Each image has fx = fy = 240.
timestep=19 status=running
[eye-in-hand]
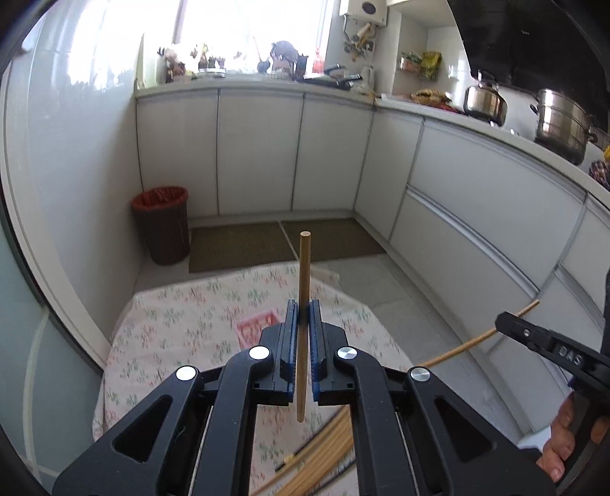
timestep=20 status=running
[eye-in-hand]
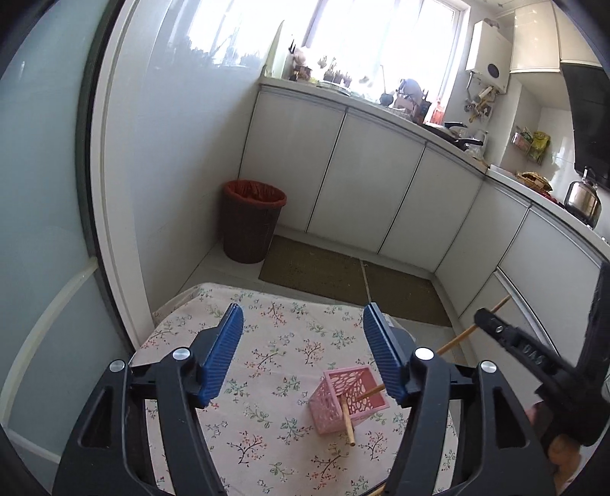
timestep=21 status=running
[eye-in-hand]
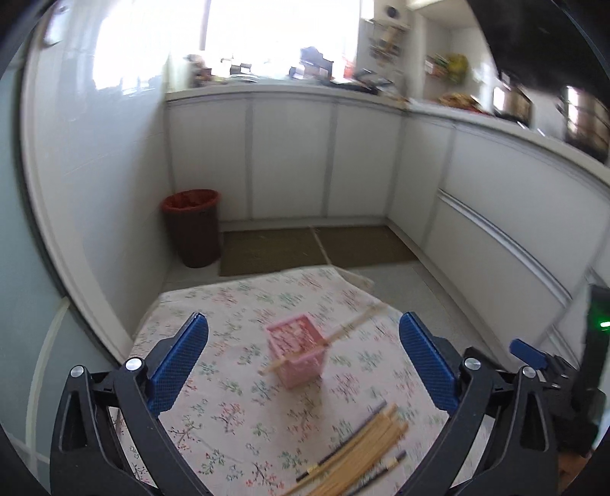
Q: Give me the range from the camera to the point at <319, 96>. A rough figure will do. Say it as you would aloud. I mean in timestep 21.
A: ninety-three centimetres
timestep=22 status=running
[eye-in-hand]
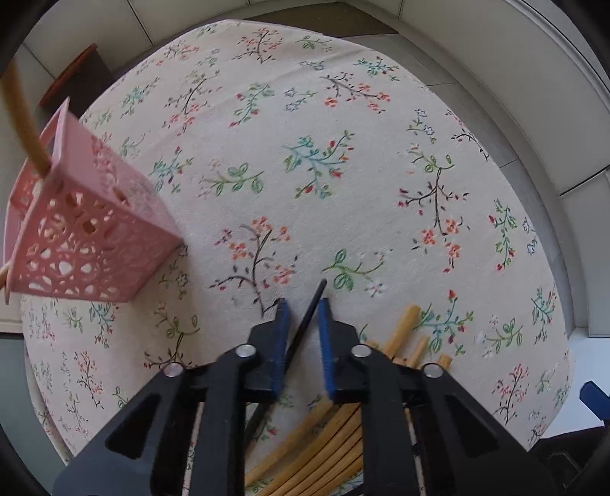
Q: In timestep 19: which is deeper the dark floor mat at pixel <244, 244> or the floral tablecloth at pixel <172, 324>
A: the dark floor mat
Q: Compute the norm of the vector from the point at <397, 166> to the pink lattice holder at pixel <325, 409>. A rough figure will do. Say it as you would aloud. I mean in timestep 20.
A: one hundred two centimetres
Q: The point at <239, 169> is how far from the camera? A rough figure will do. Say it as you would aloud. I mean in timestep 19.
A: one hundred eight centimetres
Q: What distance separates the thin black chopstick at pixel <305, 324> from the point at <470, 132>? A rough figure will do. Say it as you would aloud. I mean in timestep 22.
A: twenty centimetres
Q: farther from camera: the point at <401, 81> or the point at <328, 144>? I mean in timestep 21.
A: the point at <401, 81>
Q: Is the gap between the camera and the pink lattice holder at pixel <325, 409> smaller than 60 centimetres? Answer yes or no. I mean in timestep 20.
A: yes
